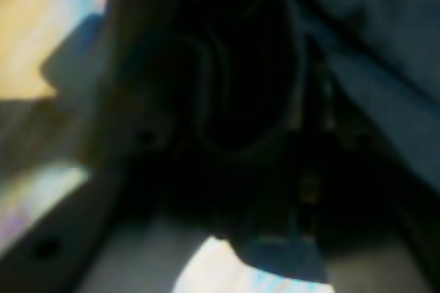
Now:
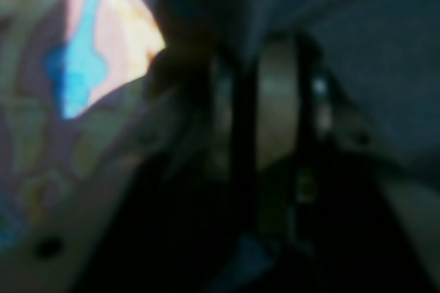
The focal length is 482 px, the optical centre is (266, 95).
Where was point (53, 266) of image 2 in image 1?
on the gripper
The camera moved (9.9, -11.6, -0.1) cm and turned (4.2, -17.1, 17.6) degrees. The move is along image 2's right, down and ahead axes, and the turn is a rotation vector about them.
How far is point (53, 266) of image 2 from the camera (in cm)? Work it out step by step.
In image 1: it moves with the camera, so can't triangulate
Estimated depth: about 6.1 cm
